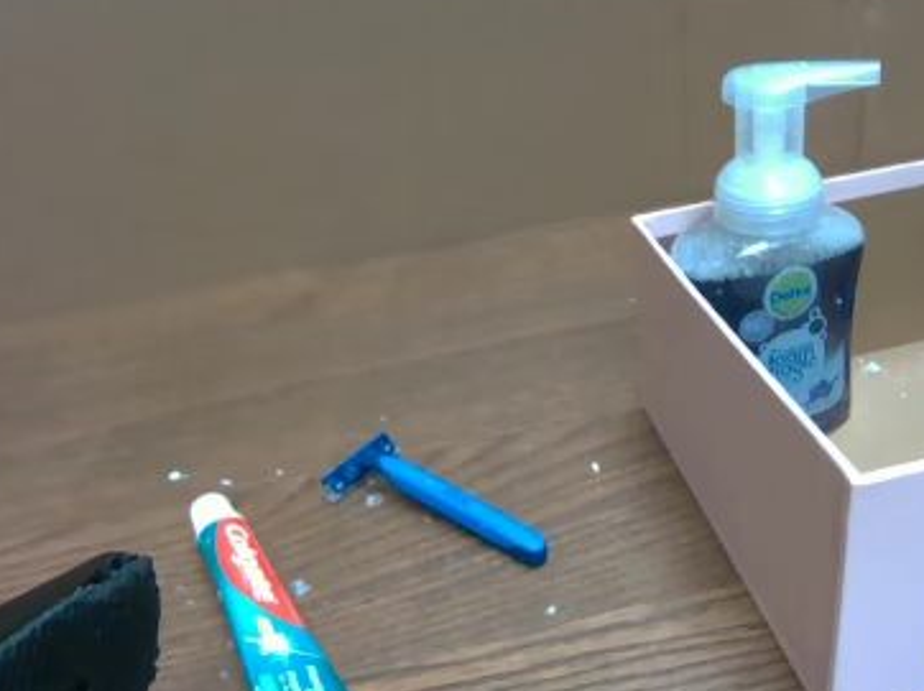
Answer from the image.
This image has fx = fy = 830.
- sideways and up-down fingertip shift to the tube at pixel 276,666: Left 3.6 in and down 6.4 in
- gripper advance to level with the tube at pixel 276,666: 5.1 in
